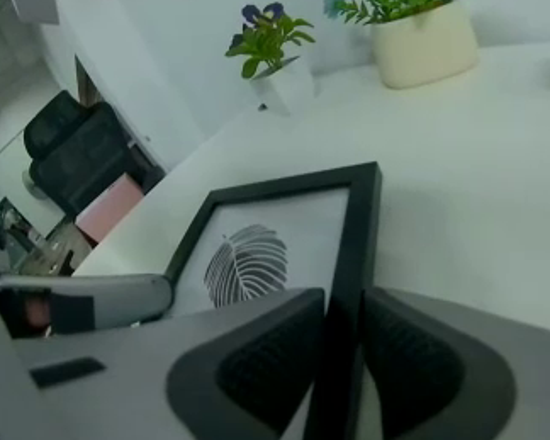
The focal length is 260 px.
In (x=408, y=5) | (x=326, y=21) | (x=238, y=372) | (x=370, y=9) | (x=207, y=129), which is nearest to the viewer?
(x=238, y=372)

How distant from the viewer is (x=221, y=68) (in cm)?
65.9

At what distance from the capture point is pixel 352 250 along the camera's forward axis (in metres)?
0.12

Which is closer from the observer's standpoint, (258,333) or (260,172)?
(258,333)

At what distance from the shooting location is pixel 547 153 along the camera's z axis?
97mm

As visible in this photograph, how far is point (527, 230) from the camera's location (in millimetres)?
89

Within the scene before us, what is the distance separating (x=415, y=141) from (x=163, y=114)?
112.0 centimetres

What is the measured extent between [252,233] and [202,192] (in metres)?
0.18

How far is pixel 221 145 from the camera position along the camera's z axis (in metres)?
0.42

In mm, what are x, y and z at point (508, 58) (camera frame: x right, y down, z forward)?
(251, -169, 167)

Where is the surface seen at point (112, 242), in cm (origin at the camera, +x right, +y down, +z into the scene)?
(-25.0, 4.1, 39.2)

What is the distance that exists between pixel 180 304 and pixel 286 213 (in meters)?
0.10

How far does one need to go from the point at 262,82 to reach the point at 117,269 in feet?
0.99

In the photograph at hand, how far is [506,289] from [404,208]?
0.08 meters

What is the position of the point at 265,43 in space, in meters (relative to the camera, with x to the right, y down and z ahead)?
(-0.022, -0.219, 0.279)

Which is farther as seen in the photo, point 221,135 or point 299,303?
point 221,135

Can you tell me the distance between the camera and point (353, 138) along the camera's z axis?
227 millimetres

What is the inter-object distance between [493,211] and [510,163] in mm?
41

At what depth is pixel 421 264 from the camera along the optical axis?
4.66 inches

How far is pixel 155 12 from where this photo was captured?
0.66 meters

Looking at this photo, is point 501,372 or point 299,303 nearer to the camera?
point 501,372

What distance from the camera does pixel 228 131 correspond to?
0.46 m

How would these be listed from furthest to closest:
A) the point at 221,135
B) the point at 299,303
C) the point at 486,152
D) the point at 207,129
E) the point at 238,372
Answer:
the point at 207,129
the point at 221,135
the point at 486,152
the point at 299,303
the point at 238,372
